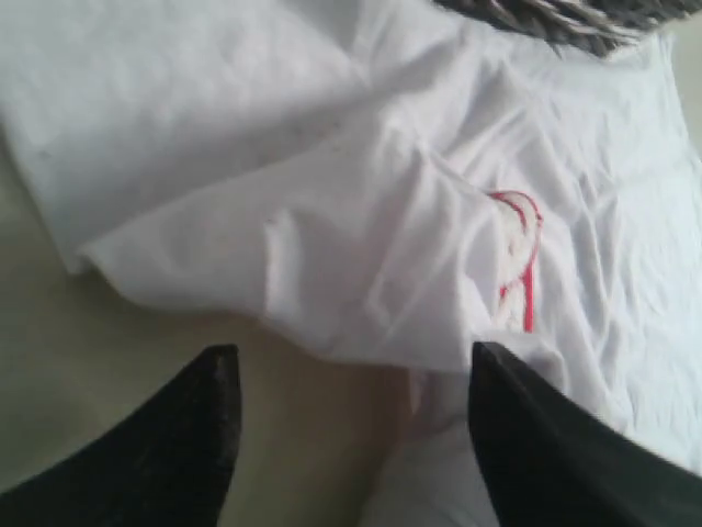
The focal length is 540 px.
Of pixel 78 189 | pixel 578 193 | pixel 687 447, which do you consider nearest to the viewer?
pixel 78 189

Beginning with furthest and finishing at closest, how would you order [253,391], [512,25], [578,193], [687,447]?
[687,447]
[578,193]
[512,25]
[253,391]

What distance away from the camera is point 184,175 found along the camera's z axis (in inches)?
5.68

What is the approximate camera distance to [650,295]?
38.6 centimetres

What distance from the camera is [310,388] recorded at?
6.50 inches

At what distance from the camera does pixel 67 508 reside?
2.42 inches

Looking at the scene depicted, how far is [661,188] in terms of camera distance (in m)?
0.435

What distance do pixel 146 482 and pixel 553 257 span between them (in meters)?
0.252

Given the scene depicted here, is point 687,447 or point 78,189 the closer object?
point 78,189

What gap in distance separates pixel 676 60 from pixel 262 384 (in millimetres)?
505

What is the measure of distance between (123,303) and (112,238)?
1.6 cm

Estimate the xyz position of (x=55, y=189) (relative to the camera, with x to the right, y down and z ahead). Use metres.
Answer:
(-0.066, -0.011, 0.122)

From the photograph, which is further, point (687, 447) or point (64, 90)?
point (687, 447)

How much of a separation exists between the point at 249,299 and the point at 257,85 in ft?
0.222

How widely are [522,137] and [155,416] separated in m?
0.226

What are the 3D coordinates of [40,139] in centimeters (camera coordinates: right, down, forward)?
(-6.9, -2.2, 12.2)

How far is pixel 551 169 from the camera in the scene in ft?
0.937

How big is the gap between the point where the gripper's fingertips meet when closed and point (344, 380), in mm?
57

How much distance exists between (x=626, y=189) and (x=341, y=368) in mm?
289

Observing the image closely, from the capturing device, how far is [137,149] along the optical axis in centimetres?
13.6

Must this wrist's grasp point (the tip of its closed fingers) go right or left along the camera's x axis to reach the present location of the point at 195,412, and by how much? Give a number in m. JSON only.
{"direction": "left", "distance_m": 0.027}

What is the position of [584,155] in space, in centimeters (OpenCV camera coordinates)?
(14.2, -5.0, 32.8)

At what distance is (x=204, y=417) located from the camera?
0.094m

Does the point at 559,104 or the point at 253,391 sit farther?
the point at 559,104

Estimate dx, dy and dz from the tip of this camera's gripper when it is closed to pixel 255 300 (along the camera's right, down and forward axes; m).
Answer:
(-0.026, -0.016, 0.022)

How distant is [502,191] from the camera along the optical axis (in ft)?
0.833

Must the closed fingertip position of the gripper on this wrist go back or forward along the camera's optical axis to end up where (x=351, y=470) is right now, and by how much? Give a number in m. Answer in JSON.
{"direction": "forward", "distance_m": 0.053}
